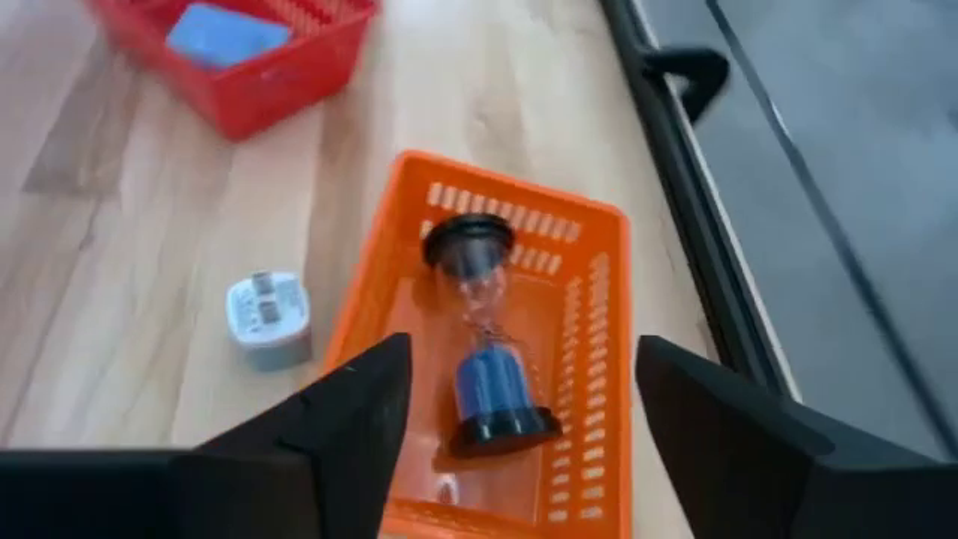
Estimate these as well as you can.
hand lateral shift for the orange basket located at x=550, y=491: 0.020 m to the right
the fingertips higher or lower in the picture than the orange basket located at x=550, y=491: higher
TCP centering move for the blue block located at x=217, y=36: 0.154 m to the left, then 0.084 m up
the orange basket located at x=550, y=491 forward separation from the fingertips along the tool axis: 0.066 m
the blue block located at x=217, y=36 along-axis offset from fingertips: 0.196 m
